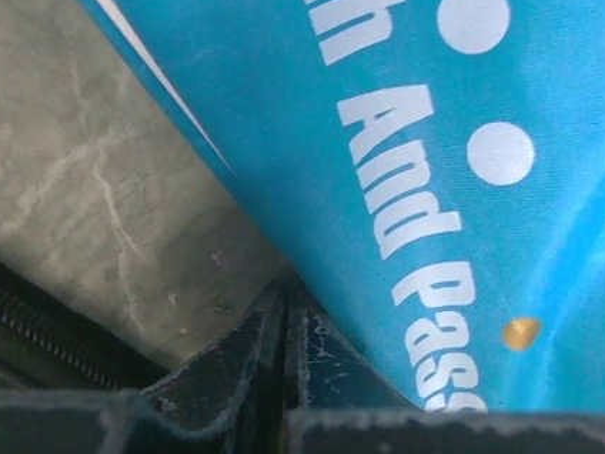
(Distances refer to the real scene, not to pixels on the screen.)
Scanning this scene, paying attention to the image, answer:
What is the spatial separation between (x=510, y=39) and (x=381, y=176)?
0.115 ft

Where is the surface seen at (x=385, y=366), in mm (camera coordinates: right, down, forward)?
(19, 32, 142)

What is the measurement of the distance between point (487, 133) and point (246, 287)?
0.066m

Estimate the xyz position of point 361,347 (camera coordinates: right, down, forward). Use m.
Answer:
(0.013, 0.027, 0.139)

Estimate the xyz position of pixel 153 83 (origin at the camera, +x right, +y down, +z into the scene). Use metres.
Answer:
(-0.027, -0.026, 0.111)

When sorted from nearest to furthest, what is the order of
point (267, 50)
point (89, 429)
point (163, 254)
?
point (89, 429), point (267, 50), point (163, 254)

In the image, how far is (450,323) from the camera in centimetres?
13.9

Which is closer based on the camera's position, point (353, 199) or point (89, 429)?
point (89, 429)

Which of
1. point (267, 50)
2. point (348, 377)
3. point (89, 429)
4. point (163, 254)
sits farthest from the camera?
point (163, 254)

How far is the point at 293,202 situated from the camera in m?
0.123

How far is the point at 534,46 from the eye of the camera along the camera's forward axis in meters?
0.115

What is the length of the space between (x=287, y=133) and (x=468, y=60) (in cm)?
3.7

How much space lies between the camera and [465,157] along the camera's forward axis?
0.122m

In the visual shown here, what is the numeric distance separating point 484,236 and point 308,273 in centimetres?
3.8

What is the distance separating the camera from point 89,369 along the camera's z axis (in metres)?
0.123

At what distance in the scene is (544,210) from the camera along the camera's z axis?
5.06 inches

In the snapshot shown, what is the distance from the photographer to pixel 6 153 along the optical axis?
0.117m

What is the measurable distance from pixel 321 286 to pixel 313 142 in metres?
0.033

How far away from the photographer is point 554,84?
0.387ft

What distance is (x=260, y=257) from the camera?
14.7 centimetres

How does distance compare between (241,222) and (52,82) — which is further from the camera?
(241,222)

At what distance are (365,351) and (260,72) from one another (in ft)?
0.220

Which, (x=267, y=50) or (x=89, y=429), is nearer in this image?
(x=89, y=429)
